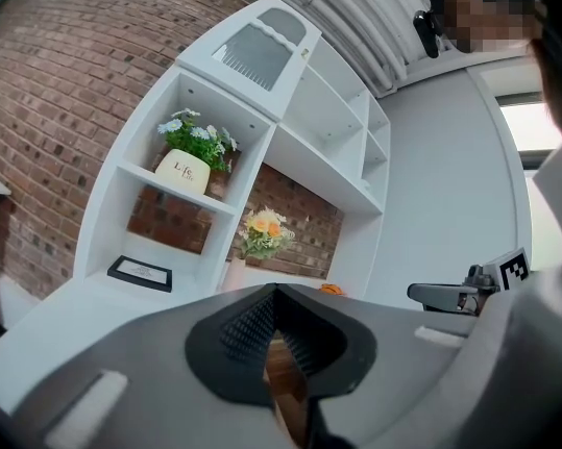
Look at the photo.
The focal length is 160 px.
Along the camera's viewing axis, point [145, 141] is 260 millimeters out.
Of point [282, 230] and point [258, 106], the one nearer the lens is point [258, 106].
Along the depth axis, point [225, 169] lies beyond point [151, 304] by 142 millimeters.
